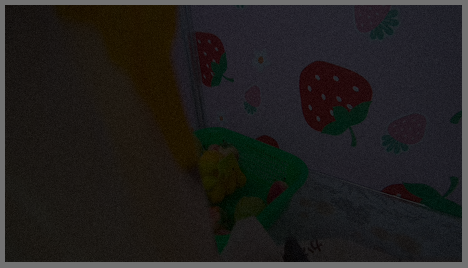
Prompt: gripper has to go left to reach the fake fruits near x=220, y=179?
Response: Yes.

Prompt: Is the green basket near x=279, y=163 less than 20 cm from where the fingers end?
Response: No.

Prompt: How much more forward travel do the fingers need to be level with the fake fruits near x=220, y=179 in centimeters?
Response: 24.9 cm.

